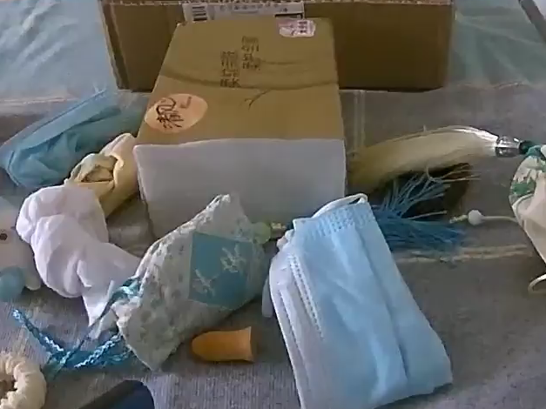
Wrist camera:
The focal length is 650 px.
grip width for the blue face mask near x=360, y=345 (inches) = 2.0
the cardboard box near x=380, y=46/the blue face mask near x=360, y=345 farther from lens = cardboard box
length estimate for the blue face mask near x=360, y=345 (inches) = 3.4
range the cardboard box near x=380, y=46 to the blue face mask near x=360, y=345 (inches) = 8.7
